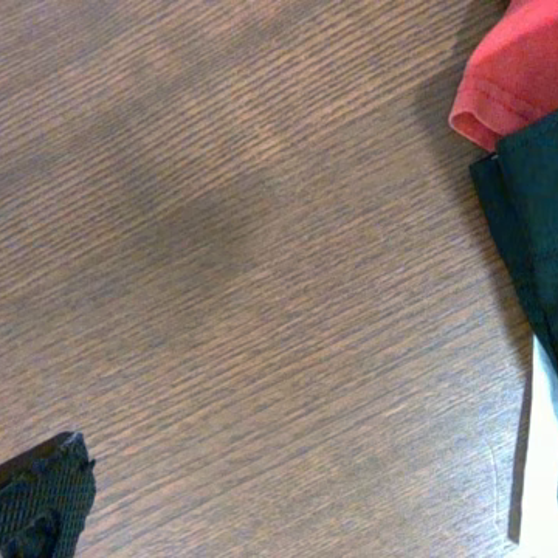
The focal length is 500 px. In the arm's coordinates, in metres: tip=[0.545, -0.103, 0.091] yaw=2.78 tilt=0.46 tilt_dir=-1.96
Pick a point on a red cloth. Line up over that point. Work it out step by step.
Red cloth: pixel (535, 53)
Spot straight below the gripper: (323, 377)
Offset right in the picture ≈ 0.076 m
Offset up in the picture ≈ 0.119 m
Picture right, in the arm's axes = (cos(yaw), sin(yaw)) = (cos(2.78), sin(2.78)) = (-0.935, 0.354)
Picture up, in the arm's axes = (-sin(yaw), cos(yaw)) = (-0.354, -0.935)
Move = offset right × picture right + offset up × picture up = 0.076 × (-0.935, 0.354) + 0.119 × (-0.354, -0.935) = (-0.113, -0.084) m
Goal = tip + move = (0.545, -0.103) + (-0.113, -0.084) = (0.432, -0.187) m
Length of the move = √((-0.113)² + (-0.084)²) = 0.141 m
Lined up already (within 0.02 m)? 0.141 ≥ 0.02, so no
